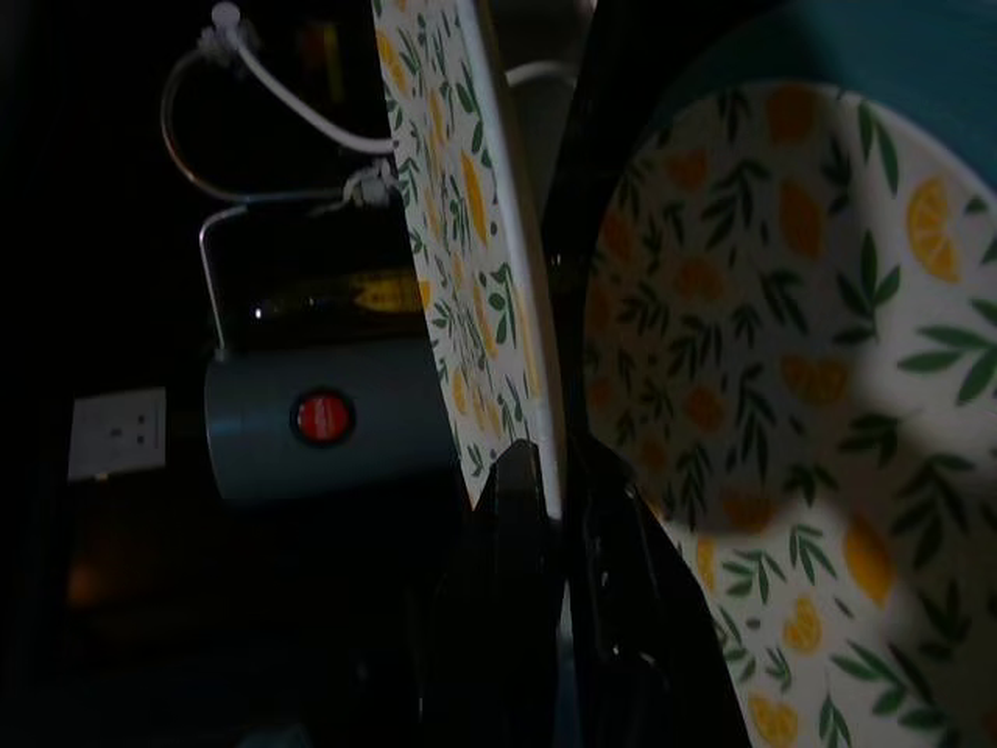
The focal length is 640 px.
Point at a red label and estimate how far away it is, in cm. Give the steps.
Location: (323, 413)
Endpoints: (296, 419), (349, 419)
Span in pixels = 349 - 296 = 53 px
Real span ≈ 3.8 cm
Depth = focal length * real span / span in pixels = 640 * 3.8 / 53 = 45.9 cm
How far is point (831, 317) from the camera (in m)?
0.133
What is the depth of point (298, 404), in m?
0.465
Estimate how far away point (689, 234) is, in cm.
17.9
